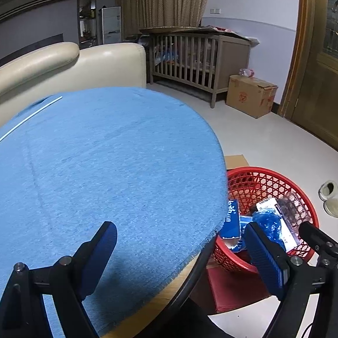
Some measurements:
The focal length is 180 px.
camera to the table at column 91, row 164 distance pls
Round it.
12 in

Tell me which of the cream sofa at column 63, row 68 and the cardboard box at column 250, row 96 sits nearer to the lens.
the cream sofa

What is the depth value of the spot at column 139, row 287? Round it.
6 in

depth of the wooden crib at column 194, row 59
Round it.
69 in

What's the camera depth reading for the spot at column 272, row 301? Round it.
23 in

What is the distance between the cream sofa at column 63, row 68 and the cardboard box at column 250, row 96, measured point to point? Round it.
69 in

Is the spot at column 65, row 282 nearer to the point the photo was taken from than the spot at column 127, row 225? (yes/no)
yes

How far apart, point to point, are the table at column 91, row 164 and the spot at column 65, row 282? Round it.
10 in

